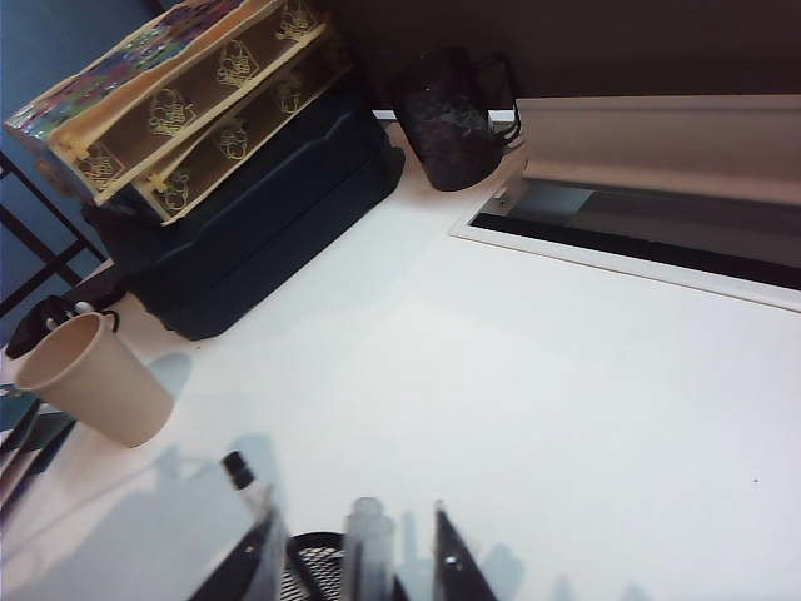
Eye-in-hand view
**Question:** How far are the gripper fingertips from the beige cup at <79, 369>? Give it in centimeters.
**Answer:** It measures 37.3 centimeters.

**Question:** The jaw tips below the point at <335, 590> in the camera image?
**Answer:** No.

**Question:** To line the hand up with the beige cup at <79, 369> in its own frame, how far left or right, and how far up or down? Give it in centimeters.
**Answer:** The gripper should go 22.4 centimeters to the left and 16.8 centimeters down.

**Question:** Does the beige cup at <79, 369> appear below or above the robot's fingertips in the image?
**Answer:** The beige cup at <79, 369> appears above the robot's fingertips in the image.

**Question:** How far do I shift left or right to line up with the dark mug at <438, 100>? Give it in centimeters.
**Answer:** Estimate: 2.5 centimeters to the right.

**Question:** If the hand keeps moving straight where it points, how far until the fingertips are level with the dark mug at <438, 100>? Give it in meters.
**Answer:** Looks like 0.424 meters.

